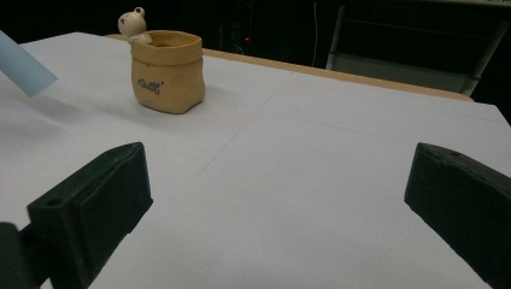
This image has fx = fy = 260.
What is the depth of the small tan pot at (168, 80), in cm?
29.0
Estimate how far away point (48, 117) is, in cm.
28.9
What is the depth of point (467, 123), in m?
0.31
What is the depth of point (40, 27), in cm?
109.3
